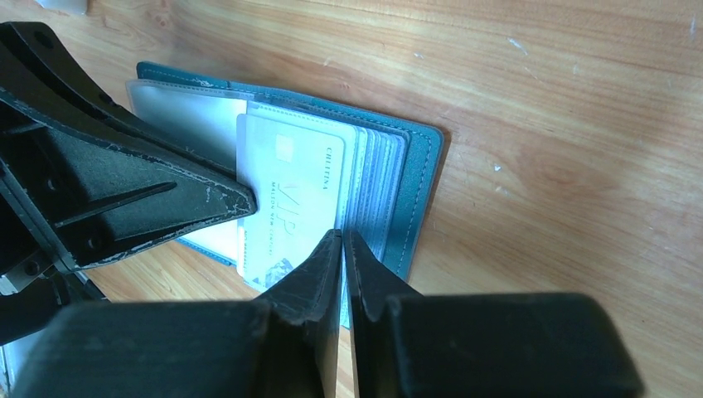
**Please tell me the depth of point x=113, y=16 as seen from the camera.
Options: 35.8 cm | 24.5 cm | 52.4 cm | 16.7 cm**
24.5 cm

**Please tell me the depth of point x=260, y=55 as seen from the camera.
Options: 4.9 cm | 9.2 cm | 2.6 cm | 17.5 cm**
17.5 cm

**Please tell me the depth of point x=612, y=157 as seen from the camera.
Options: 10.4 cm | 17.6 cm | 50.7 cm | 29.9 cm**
10.4 cm

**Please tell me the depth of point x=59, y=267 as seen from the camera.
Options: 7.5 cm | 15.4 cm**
15.4 cm

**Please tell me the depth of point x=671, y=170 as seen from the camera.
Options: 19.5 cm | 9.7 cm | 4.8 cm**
9.7 cm

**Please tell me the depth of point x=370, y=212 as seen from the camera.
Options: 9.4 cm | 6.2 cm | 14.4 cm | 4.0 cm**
14.4 cm

